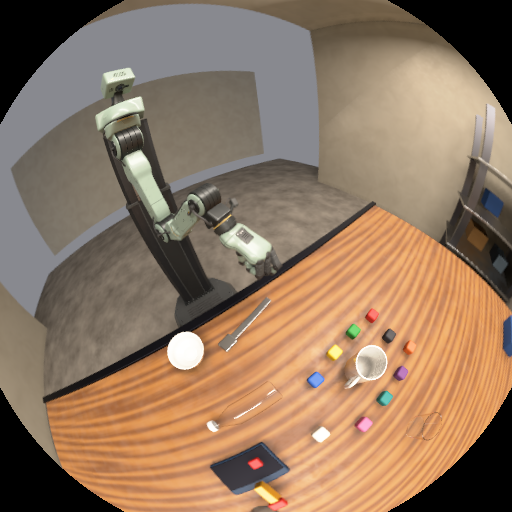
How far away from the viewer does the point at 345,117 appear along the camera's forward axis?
2090 millimetres

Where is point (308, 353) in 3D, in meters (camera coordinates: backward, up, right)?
(-0.462, -0.302, 0.163)

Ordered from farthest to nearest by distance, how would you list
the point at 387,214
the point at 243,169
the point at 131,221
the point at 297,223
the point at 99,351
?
the point at 243,169 > the point at 131,221 > the point at 297,223 > the point at 99,351 > the point at 387,214

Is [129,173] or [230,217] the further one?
[129,173]

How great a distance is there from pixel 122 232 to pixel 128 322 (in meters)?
2.474

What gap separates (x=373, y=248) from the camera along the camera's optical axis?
2.460 feet

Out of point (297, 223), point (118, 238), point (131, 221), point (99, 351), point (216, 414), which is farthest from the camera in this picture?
point (131, 221)

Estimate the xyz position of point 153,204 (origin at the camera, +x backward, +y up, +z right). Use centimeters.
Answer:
(-55.8, 19.5, -38.8)

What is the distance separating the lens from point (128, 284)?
184.0cm

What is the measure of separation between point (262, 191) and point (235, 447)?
3.539 m

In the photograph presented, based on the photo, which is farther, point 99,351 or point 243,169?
point 243,169

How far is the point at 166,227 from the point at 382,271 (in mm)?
930

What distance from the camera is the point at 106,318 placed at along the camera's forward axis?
1.459 meters

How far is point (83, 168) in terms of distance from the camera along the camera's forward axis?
9.180 feet

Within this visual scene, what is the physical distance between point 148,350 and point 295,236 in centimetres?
198.1

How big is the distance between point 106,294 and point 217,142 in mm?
5696

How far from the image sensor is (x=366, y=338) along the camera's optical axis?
455 millimetres

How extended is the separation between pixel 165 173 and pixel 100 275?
403.8 centimetres

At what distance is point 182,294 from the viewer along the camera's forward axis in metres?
1.195

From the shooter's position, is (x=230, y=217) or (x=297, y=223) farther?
(x=297, y=223)

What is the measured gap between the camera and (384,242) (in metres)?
0.771

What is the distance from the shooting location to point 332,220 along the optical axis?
233.7 centimetres

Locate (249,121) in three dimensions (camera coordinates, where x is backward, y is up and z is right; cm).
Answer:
(-521.5, 512.1, -24.7)
